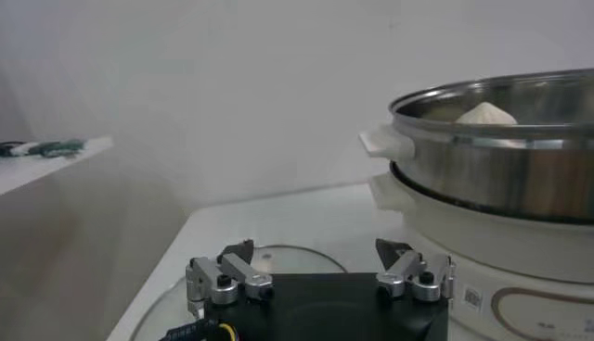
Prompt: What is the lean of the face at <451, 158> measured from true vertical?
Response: 1°.

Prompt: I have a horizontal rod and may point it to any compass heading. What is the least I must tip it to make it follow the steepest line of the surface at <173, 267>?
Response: 0°.

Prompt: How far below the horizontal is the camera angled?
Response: 19°.

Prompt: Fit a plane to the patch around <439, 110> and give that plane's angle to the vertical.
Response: 19°.

